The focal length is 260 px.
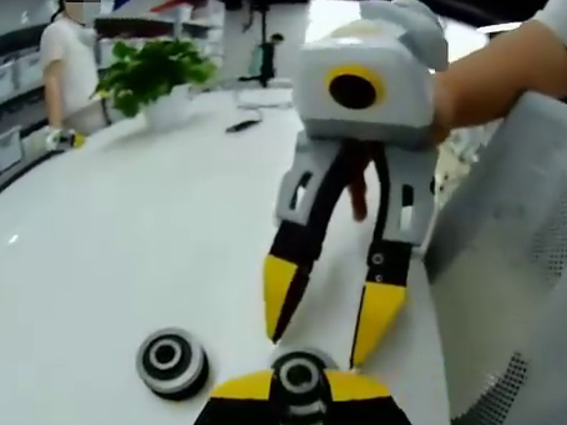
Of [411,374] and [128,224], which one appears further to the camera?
[128,224]

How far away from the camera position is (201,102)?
124.3 cm

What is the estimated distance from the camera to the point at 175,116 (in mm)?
706

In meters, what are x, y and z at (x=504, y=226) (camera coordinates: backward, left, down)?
(-0.160, -0.177, 0.004)

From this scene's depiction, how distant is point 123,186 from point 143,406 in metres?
0.359

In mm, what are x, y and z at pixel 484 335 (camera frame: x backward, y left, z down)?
(-143, -154, 88)

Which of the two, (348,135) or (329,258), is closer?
(348,135)

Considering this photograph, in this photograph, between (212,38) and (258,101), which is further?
(212,38)

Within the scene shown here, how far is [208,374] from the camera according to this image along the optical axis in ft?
0.426

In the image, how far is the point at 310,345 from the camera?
0.147 m

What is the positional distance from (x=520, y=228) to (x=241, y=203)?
10.97 inches

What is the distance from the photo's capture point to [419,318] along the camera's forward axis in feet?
0.523

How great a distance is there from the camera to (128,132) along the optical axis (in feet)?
2.613

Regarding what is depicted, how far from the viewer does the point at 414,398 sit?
4.31 inches

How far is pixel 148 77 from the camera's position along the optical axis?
589 millimetres

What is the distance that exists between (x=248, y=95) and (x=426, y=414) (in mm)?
1401

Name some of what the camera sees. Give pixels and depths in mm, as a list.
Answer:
- wheel [300,379]: 112 mm

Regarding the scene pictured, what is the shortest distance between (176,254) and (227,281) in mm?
63
